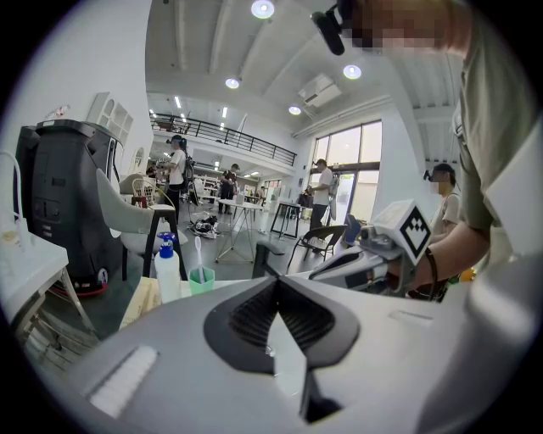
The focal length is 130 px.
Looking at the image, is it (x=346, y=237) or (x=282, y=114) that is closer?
(x=346, y=237)

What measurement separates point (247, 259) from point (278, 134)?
6.44 metres

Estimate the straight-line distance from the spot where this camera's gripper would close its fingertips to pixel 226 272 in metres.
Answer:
1.27

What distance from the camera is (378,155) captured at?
3.17 m

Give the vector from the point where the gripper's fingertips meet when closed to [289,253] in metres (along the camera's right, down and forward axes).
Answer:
(0.250, 0.552, 1.900)

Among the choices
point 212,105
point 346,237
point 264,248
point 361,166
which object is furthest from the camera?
point 212,105

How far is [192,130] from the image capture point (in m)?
4.34

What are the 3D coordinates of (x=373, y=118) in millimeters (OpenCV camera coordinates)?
(3384, -3345, 3006)

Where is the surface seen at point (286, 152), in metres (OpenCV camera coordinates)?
(0.651, -3.360, 6.203)

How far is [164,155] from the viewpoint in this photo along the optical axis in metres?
4.61

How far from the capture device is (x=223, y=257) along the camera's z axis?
4.672 feet

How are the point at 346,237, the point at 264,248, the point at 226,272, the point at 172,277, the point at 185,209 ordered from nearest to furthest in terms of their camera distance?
the point at 172,277 → the point at 264,248 → the point at 226,272 → the point at 346,237 → the point at 185,209

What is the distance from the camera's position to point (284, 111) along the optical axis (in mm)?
5301

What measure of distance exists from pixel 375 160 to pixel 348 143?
1460 millimetres

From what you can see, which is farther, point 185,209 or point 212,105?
point 212,105

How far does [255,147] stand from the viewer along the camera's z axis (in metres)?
5.52

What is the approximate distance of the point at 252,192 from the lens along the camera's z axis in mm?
6760

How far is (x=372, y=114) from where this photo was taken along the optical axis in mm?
2874

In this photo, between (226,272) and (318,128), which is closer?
(226,272)

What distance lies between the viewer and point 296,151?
21.237 feet

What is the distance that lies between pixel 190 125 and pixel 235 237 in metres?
5.67

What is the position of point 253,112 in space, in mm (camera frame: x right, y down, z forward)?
(-939, -4779, 4842)

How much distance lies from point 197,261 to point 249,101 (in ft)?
21.77

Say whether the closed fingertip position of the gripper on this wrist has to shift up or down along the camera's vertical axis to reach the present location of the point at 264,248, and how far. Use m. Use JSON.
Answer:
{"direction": "down", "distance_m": 0.037}

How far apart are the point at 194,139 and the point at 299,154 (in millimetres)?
4933

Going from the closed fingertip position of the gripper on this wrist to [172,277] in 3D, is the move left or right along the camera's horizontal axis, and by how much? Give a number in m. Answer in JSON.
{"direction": "left", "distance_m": 0.219}

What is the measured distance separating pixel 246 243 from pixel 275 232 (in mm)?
1193
